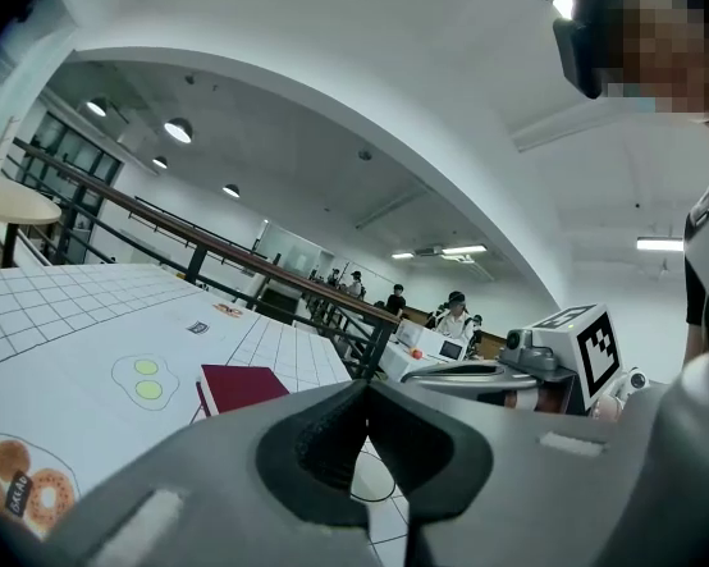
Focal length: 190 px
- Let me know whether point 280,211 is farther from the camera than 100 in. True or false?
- true
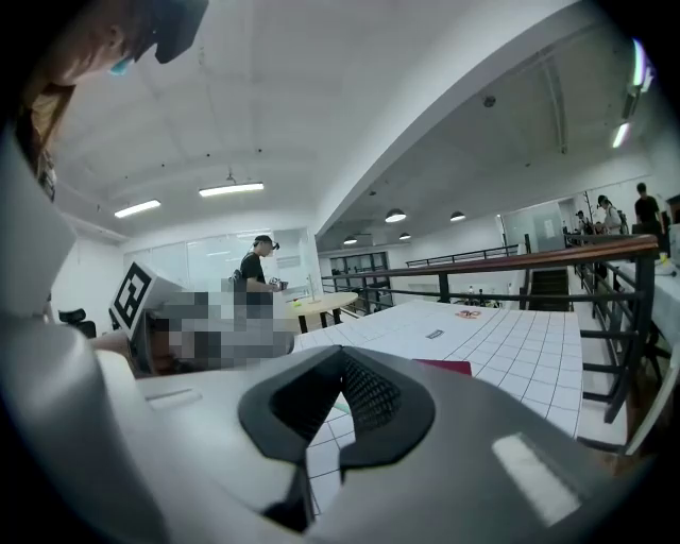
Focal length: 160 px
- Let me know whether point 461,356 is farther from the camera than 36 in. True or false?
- false
